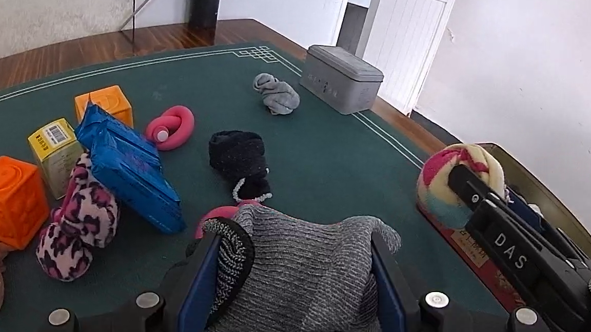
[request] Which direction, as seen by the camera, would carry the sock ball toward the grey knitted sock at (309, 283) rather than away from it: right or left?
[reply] Left.
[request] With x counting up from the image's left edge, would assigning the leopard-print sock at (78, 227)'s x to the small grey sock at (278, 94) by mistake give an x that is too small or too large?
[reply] Too small.
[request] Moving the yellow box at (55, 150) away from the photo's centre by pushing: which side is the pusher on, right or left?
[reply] Right.
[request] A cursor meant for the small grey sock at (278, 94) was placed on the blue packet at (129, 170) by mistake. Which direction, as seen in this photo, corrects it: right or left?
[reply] Right.
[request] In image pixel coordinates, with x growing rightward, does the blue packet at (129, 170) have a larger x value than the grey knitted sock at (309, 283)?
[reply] No.
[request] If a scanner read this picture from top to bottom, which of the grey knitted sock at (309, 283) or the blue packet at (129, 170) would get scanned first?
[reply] The blue packet.
